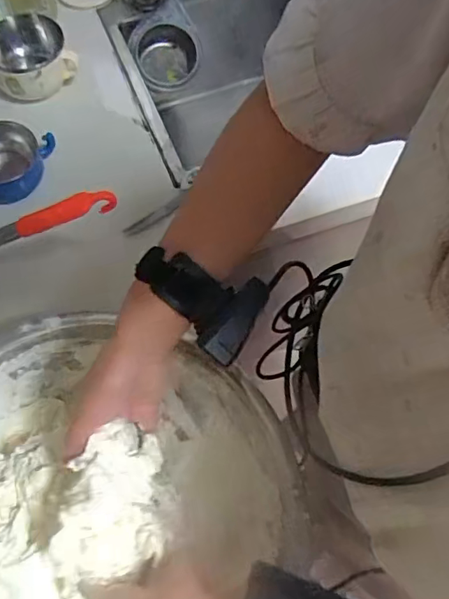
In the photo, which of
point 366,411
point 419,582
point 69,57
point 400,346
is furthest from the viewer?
point 69,57

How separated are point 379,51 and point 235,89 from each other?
0.896 meters

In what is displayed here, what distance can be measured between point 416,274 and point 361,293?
52 millimetres

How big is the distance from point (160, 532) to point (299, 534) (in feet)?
0.453

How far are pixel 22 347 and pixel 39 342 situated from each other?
0.018 m

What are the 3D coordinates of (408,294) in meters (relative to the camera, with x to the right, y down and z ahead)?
(0.104, -0.002, 0.315)

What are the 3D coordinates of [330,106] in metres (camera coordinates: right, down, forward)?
(0.061, -0.116, 0.326)

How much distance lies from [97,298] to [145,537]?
390mm

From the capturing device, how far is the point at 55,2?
84.3 cm

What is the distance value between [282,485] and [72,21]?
0.834 meters

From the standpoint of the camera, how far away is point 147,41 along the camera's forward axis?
0.916 meters

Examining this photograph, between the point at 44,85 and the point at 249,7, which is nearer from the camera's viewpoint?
the point at 44,85

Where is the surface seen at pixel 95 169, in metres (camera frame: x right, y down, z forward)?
(-0.198, -0.193, 0.745)

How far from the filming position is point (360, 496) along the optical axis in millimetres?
375

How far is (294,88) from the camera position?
1.073 ft

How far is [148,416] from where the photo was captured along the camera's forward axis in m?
0.420

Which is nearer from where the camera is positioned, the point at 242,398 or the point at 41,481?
the point at 41,481

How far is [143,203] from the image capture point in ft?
2.310

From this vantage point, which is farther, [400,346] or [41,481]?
[41,481]

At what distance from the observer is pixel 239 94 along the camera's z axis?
114.1 centimetres

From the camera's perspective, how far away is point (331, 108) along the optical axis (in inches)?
12.84

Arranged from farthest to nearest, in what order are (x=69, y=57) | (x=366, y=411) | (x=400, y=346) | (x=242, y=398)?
(x=69, y=57) → (x=242, y=398) → (x=366, y=411) → (x=400, y=346)

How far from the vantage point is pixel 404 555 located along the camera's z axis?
1.045 feet
